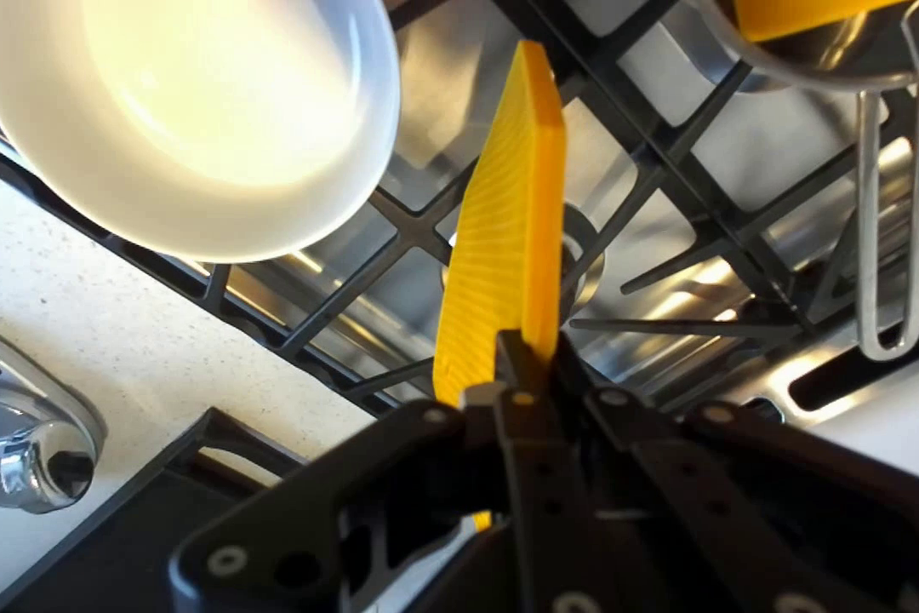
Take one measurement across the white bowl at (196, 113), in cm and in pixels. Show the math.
Physical size ≈ 17.2 cm
Opposite edges: (4, 131), (395, 131)
Size in pixels = 395 − 4 = 391 px
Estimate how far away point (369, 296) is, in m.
0.47
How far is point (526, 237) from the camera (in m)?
0.16
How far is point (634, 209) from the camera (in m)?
0.38
